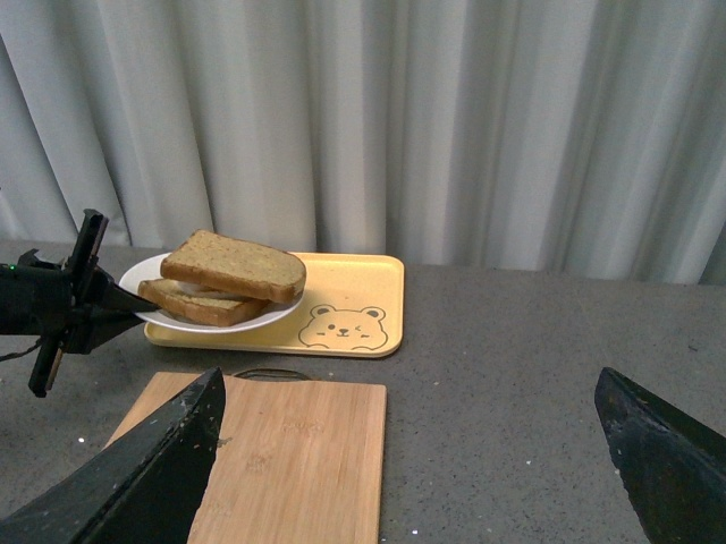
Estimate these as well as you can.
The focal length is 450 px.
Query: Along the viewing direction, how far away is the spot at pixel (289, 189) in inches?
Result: 26.1
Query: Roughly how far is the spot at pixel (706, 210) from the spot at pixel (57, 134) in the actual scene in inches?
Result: 35.9
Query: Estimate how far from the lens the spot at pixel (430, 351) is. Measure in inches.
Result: 20.5
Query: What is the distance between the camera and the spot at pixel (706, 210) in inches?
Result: 24.0
